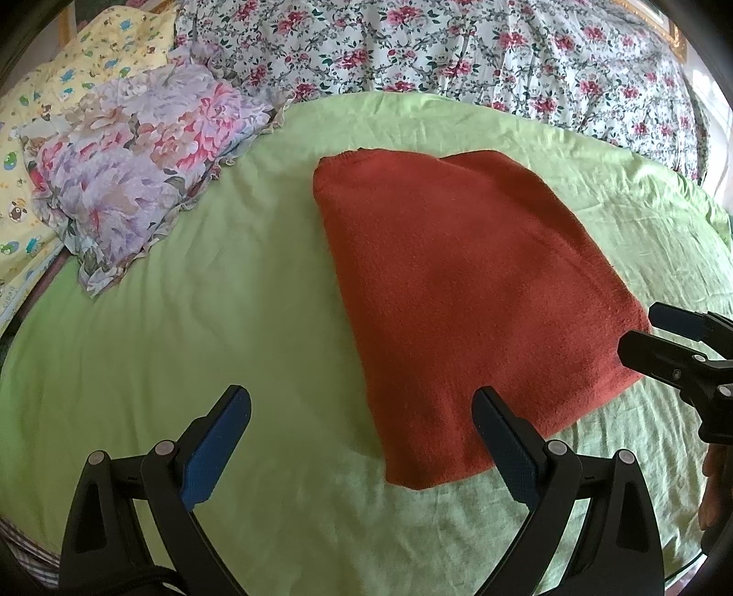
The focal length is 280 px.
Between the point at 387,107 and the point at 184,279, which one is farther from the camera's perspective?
the point at 387,107

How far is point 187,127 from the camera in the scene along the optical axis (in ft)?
0.873

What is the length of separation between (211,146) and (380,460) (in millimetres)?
414

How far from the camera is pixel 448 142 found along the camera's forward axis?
0.325 meters

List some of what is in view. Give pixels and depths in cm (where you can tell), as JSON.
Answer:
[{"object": "floral pillow", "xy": [138, 165], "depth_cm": 23.5}, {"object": "yellow cartoon-print cloth", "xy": [11, 183]}, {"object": "folded rust-red knit garment", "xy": [458, 284], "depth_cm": 18.4}, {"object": "green sheet", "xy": [206, 321], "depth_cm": 21.9}, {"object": "rose-print quilt", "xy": [458, 51]}]

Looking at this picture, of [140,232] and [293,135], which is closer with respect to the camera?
[140,232]

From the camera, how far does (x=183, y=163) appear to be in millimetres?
283

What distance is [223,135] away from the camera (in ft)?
1.039

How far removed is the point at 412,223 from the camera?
218mm

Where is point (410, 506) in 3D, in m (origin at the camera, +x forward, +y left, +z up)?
(0.136, -0.030, -0.117)

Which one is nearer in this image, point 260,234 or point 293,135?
point 260,234

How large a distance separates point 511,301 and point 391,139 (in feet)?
0.942

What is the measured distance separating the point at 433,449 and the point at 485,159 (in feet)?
0.929

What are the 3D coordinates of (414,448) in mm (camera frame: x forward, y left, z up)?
(135, -28, -73)

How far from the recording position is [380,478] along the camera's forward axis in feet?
0.486

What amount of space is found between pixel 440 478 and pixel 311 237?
0.226m

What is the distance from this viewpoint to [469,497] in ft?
0.443

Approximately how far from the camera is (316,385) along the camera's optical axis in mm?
184
